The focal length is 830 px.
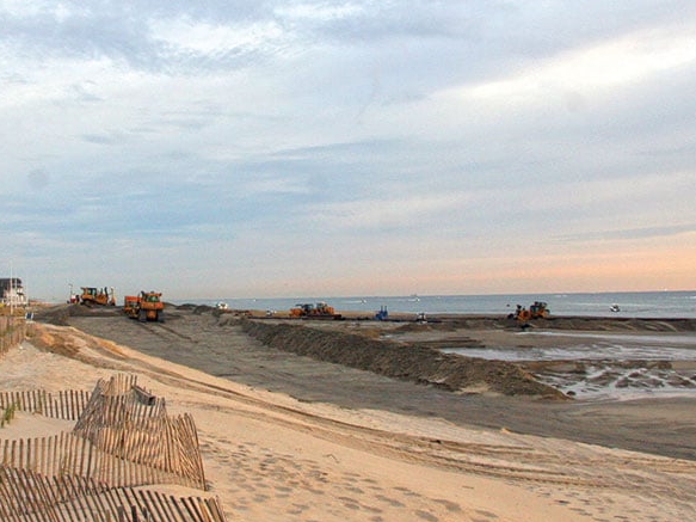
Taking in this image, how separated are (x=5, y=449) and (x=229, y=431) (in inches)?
277

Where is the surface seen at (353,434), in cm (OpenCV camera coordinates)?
(8, 412, 1998)

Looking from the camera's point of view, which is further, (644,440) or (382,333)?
(382,333)

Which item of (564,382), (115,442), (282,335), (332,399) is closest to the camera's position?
(115,442)

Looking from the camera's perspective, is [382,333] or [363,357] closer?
[363,357]

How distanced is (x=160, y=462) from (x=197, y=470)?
22.8 inches

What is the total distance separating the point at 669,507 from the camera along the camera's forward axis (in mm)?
14356

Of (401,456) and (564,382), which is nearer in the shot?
(401,456)

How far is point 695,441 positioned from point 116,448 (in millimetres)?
16572

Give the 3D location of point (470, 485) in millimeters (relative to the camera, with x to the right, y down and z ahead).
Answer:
(2009, 3792, 14481)

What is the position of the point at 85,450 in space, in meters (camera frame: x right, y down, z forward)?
(-3.38, 2.45, 10.32)

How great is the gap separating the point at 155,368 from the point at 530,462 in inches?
813

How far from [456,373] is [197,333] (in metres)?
39.1

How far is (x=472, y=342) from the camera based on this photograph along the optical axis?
57.8 metres

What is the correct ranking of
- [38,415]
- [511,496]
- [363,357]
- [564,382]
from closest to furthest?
1. [511,496]
2. [38,415]
3. [564,382]
4. [363,357]

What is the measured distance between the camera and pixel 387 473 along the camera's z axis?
14.2m

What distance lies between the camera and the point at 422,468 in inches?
624

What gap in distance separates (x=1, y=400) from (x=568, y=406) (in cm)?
1841

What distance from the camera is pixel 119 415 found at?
11.3m

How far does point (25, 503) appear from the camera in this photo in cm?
756

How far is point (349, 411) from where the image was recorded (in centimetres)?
2535

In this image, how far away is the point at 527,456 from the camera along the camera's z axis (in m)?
18.5

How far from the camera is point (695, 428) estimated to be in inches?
951
